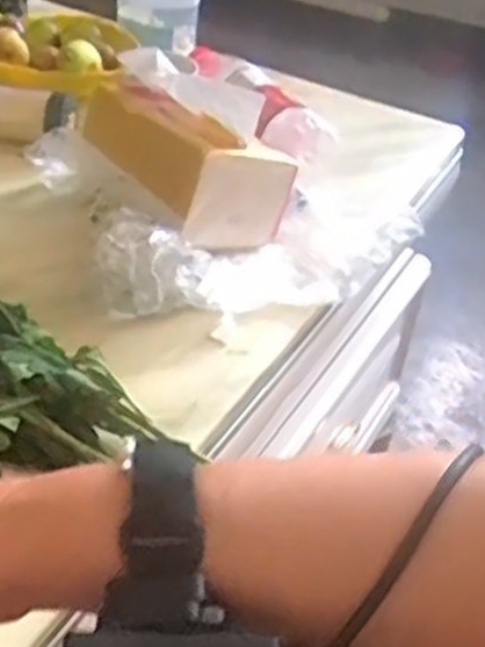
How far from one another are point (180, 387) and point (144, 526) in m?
0.28

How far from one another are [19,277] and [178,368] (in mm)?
156

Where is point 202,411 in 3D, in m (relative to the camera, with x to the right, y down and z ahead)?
(-0.026, 0.057, 0.570)

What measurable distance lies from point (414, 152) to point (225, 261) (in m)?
0.32

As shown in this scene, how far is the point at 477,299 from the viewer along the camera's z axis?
1731 millimetres

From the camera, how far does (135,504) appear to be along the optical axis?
0.30 meters

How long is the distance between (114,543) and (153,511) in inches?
0.66

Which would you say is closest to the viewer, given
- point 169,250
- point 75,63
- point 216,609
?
point 216,609

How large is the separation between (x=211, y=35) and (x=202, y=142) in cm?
211.7

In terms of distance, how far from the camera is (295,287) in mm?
667

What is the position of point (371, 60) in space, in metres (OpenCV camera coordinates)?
(0.368, -0.746, 2.503)

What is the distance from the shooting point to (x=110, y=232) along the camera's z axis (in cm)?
59.0

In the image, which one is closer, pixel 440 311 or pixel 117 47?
pixel 117 47

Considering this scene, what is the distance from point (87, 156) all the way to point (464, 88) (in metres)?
2.07

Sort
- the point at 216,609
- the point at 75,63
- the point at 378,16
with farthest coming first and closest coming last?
the point at 378,16
the point at 75,63
the point at 216,609

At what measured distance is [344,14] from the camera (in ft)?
7.52

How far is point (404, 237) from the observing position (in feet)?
2.37

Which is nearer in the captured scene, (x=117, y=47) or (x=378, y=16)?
(x=117, y=47)

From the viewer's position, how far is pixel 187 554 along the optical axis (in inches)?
11.77

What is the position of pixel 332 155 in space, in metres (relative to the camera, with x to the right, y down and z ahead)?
(0.081, -0.152, 0.795)

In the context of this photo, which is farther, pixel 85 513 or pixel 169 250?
pixel 169 250

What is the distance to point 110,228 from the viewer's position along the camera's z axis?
59.4cm

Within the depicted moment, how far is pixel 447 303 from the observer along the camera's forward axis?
5.611 ft
